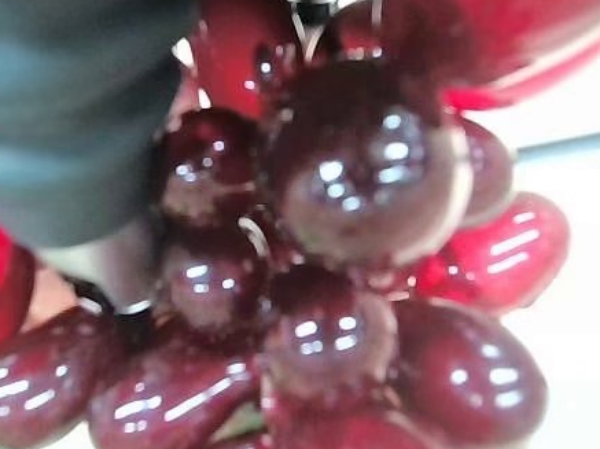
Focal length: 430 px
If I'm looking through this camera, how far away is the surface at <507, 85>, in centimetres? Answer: approximately 7.1 cm
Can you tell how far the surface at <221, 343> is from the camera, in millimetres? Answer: approximately 78 mm
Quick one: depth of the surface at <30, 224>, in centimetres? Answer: approximately 5.2 cm
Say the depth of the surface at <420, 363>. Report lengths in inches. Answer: approximately 3.1 in
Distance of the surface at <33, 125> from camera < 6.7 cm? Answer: yep
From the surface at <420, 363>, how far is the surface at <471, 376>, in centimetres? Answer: approximately 0.8 cm
